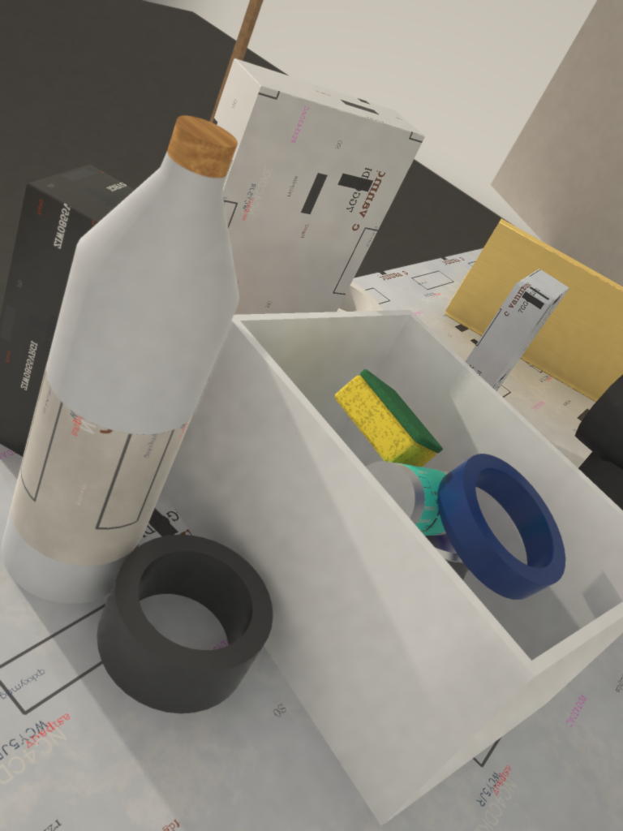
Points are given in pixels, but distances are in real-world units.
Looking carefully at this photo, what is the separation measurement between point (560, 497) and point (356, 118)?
365 mm

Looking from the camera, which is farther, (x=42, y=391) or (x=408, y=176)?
(x=408, y=176)

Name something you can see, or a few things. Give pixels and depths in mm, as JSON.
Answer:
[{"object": "sponge", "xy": [387, 421], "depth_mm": 508}, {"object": "box", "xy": [305, 187], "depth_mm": 670}]

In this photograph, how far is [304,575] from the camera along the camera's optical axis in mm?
483

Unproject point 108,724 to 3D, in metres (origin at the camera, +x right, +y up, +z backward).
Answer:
(-0.120, -0.183, -0.437)

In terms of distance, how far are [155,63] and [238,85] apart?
4414 millimetres

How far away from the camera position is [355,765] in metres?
0.468

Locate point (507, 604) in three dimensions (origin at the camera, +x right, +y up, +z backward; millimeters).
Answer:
(160, -154, -600)

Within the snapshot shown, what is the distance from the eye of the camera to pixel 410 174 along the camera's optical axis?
16.302 feet

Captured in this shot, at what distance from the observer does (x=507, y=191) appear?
5478 millimetres

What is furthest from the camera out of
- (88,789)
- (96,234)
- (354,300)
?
(354,300)

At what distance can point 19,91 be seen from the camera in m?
3.311

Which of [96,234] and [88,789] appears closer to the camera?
[96,234]

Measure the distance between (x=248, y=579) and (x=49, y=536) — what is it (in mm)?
133

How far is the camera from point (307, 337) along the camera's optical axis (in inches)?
22.60

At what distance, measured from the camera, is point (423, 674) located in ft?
1.370

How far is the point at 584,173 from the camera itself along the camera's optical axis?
15.636 ft

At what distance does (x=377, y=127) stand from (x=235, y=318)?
0.872 ft
